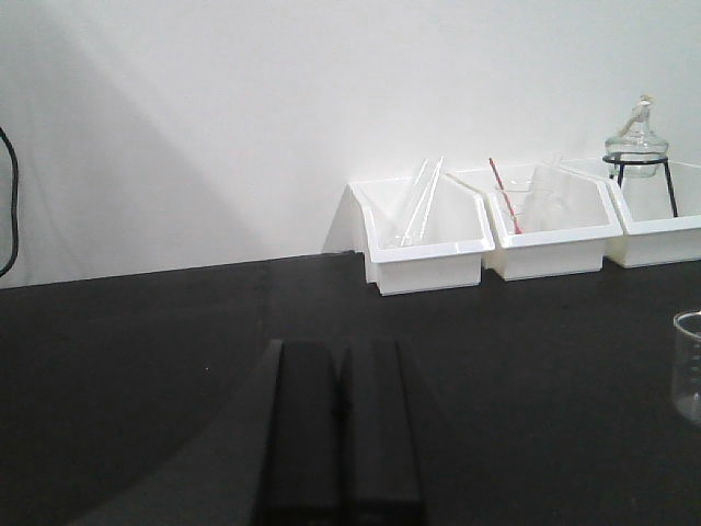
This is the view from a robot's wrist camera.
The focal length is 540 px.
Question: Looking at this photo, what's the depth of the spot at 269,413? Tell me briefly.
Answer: Looks like 3.5 inches.

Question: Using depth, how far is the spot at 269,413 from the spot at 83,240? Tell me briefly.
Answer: ~33.4 inches

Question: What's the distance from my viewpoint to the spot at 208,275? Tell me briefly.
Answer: Somewhere near 32.5 inches.

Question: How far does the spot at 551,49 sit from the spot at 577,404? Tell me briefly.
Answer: Close to 23.3 inches.

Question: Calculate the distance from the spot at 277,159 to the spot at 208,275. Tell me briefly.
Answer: ~8.2 inches

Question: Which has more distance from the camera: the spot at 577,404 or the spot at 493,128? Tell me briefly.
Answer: My answer is the spot at 493,128.

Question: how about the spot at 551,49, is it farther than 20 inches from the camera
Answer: Yes.

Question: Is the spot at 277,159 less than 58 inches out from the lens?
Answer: Yes.

